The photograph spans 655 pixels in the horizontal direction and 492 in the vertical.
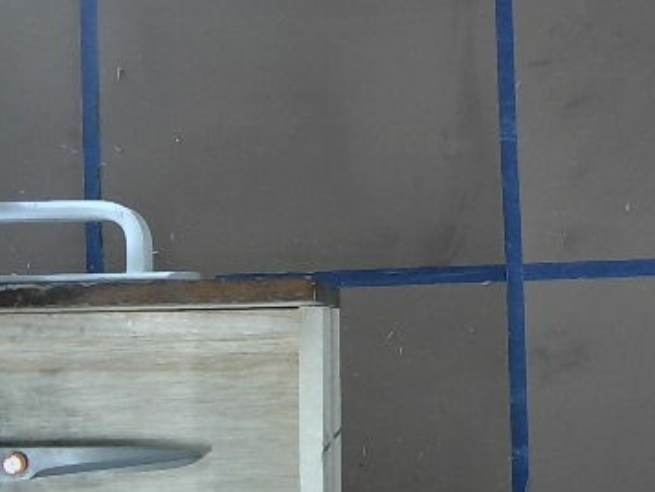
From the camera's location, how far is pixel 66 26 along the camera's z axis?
516mm

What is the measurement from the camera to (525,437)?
483 mm

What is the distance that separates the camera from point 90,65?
515 millimetres

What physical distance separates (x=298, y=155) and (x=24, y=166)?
0.161m

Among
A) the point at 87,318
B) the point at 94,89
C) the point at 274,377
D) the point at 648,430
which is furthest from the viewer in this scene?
the point at 94,89

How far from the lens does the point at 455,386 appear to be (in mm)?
488

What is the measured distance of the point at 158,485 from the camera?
38.1cm

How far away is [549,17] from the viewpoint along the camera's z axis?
1.581ft

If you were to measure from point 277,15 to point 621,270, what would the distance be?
248mm

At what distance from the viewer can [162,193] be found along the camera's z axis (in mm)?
509

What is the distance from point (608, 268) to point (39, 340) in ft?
0.992

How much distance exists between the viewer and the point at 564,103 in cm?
48.1

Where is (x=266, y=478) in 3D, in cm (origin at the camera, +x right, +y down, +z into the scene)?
(-2.6, 10.1, 37.6)

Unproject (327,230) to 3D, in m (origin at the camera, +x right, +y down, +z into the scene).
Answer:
(0.000, -0.009, 0.497)

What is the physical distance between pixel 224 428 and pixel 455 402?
0.161 metres

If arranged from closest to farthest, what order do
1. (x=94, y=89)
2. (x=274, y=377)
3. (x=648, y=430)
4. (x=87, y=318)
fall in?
(x=87, y=318) → (x=274, y=377) → (x=648, y=430) → (x=94, y=89)

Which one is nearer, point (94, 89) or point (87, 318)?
point (87, 318)

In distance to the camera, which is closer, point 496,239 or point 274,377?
point 274,377

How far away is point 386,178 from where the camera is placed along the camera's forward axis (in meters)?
0.493

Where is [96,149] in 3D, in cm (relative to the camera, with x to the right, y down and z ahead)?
(-13.5, -5.6, 51.4)

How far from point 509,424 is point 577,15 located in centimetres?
23.9

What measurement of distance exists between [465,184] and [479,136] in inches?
1.14

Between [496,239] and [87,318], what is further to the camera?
[496,239]
